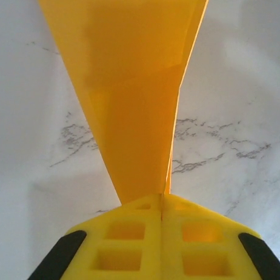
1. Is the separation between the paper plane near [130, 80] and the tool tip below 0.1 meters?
yes
